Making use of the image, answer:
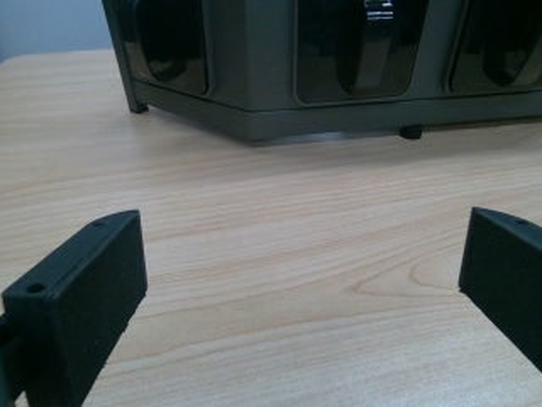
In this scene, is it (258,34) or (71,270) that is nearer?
(71,270)

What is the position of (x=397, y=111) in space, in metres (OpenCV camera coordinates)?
(0.082, -0.060, 0.240)

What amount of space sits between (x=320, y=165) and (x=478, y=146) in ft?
0.355

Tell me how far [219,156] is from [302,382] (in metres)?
0.152

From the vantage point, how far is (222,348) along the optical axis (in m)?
0.127

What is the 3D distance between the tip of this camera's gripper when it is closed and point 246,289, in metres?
0.048

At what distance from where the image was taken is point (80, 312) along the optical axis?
2.60 inches

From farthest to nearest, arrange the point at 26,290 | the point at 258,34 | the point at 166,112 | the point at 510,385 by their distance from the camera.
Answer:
the point at 166,112 > the point at 258,34 > the point at 510,385 > the point at 26,290

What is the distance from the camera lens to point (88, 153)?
0.790 feet

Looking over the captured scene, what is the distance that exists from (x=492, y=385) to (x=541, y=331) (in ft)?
0.193

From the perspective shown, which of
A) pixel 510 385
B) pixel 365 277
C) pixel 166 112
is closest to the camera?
pixel 510 385

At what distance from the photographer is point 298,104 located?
0.223m

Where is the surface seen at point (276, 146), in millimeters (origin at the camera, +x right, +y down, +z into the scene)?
(4, -38, 245)

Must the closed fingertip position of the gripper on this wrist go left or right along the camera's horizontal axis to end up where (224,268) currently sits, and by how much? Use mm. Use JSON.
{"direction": "left", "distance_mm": 28}

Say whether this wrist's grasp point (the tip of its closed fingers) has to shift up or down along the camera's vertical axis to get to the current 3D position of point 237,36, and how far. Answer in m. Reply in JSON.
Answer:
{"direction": "up", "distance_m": 0.099}

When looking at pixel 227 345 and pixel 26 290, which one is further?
pixel 227 345

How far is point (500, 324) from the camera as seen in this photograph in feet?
0.270

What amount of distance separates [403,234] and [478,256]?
0.287 ft

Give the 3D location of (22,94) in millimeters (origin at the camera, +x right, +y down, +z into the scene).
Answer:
(-227, -100, 330)

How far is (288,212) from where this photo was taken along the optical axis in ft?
0.619

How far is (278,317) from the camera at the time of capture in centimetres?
13.7

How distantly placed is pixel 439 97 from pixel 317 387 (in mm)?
202

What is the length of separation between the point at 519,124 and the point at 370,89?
0.450 feet

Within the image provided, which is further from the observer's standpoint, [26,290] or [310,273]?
[310,273]

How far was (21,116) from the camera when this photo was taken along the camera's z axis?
0.291 meters

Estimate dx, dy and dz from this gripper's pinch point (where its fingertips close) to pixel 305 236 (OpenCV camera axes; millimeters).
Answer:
(9, 8, 60)

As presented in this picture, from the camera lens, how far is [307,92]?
0.218 metres
